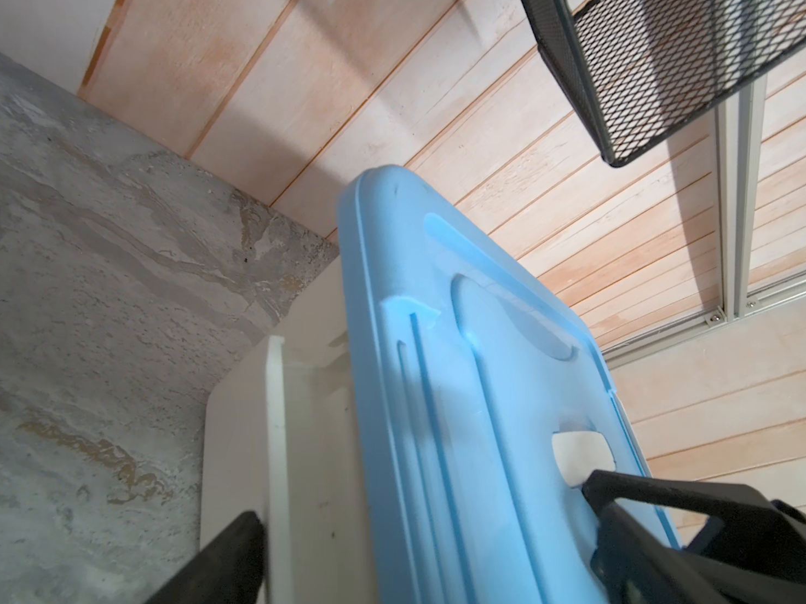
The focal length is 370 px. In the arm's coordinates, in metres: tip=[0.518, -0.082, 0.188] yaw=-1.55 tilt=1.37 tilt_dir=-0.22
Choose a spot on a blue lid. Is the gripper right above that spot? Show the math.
Blue lid: at (479, 366)
Spot straight below the gripper: (427, 531)
Gap right in the image ≈ 0.024 m
Gap up in the image ≈ 0.061 m
Image right, in the arm's axes = (cos(yaw), sin(yaw)) = (cos(-1.55), sin(-1.55)) = (0.021, -1.000)
Image up, in the arm's axes = (-sin(yaw), cos(yaw)) = (1.000, 0.021)
Move = gap right * image right + gap up * image up = 0.024 * (0.021, -1.000) + 0.061 * (1.000, 0.021) = (0.062, -0.023) m
Goal = tip + move = (0.518, -0.082) + (0.062, -0.023) = (0.580, -0.105) m
Length of the move = sqrt(0.062^2 + (-0.023)^2) = 0.066 m
Lined up (within 0.02 m)? 0.066 >= 0.02, so no
